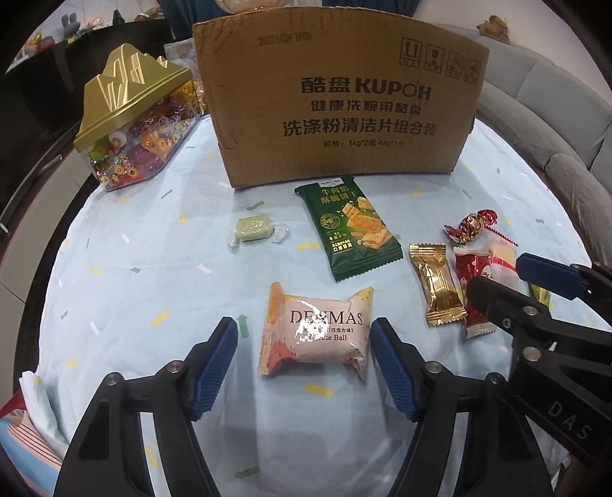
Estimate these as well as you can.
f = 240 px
Query: If x-coordinates increased from the right edge toward the left edge, would the pale green candy near <256, 226> have a lower x-coordinate than the gold packet near <445, 307>?
A: no B: yes
Result: A
Query: In standard image pixel coordinates, would the check x(the pale green candy near <256, 226>) > x(the red packet near <470, 263>) pass?
A: no B: yes
Result: A
Query: A guess about which side of the green cracker pack near <358, 242> the red packet near <470, 263> is on turned out correct. Which side was guessed, right or left?
A: right B: left
Result: A
